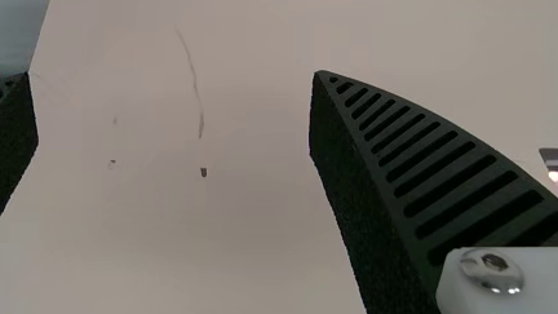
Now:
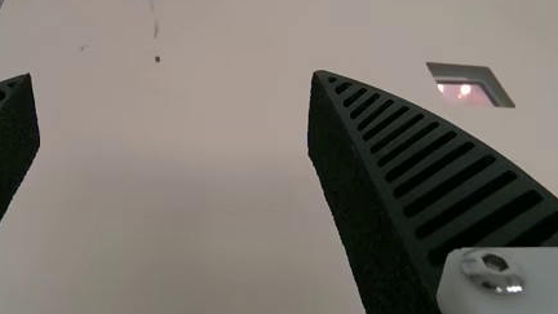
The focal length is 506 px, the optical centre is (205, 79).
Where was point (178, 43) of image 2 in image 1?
[228, 140]
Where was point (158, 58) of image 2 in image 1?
[204, 171]
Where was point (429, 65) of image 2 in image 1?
[543, 150]
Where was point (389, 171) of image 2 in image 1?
on the gripper
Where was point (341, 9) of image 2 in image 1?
[426, 66]
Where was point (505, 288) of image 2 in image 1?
on the gripper
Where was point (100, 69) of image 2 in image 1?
[135, 189]
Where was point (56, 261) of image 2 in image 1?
out of view
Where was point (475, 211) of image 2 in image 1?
on the gripper
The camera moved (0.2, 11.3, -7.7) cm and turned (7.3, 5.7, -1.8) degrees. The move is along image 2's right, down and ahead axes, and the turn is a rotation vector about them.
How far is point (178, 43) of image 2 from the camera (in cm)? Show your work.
Match in image 1: (228, 140)
Lens distortion: small
With the camera's turn undone = (228, 140) rotated by (-7.3, -5.7, 1.8) degrees = (174, 207)
Shift in y = 207 - 43 = 164 px
Pixels from centre = 207 - 79 = 128 px
Depth = (focal length · move down - pixels from centre · move ahead) / shift = (506 · 11.3 - 128 · (-7.7)) / 164 = (5717.8 - (-985.6)) / 164 = 6703.4 / 164 = 40.9 cm
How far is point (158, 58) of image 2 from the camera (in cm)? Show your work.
Match in image 1: (204, 171)
Lens distortion: small
With the camera's turn undone = (204, 171) rotated by (-7.3, -5.7, 1.8) degrees = (149, 239)
Shift in y = 239 - 58 = 181 px
Pixels from centre = 239 - 79 = 160 px
Depth = (focal length · move down - pixels from centre · move ahead) / shift = (506 · 11.3 - 160 · (-7.7)) / 181 = (5717.8 - (-1232)) / 181 = 6949.8 / 181 = 38.4 cm
